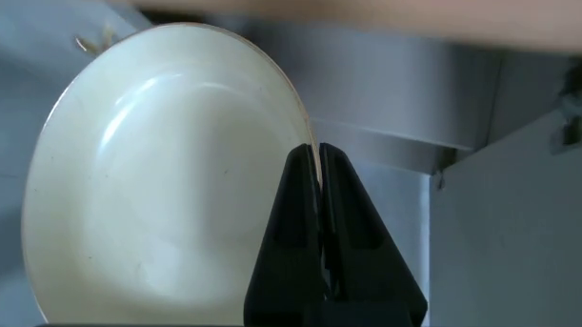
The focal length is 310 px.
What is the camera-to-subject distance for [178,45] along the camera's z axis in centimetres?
15.1

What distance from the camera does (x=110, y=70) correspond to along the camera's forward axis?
0.157 meters

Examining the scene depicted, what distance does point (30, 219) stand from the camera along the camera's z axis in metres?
0.146

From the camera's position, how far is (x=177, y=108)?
16.6 centimetres

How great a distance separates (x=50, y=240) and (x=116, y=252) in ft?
0.096

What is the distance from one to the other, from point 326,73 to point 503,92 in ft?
0.903

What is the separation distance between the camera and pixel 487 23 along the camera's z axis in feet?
0.517

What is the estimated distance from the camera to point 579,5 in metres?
0.146

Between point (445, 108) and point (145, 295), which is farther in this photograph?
point (445, 108)

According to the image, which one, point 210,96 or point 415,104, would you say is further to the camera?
point 415,104

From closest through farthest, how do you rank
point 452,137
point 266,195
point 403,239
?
point 266,195 → point 452,137 → point 403,239

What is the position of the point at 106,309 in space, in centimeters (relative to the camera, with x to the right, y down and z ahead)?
(-8.7, 6.9, 14.6)

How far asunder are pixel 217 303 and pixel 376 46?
0.506m

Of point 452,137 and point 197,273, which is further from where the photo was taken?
point 452,137

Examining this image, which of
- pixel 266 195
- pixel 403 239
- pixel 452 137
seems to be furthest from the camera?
pixel 403 239

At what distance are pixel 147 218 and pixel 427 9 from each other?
0.186 metres

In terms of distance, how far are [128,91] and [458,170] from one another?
1.559 ft

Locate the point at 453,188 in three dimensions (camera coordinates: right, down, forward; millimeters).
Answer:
(263, 40, 500)

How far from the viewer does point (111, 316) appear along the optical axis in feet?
0.481

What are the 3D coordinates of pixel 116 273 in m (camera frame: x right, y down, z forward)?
(-0.088, 0.055, 0.157)

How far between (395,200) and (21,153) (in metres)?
0.868

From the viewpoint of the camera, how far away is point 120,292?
153 millimetres

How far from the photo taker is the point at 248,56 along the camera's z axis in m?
0.139
